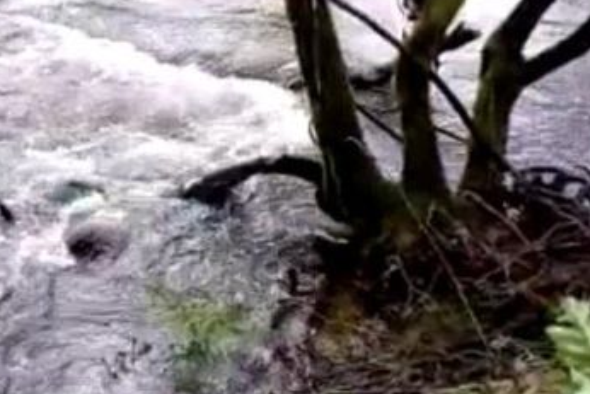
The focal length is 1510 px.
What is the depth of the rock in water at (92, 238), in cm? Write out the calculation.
Endpoints: (64, 241), (128, 241)
Physical size ≈ 23.9 cm
Apparent size = 128 - 64 = 64 px
Distance from the camera = focal length × physical size / apparent size = 1510 × 23.9 / 64 = 563.9 cm
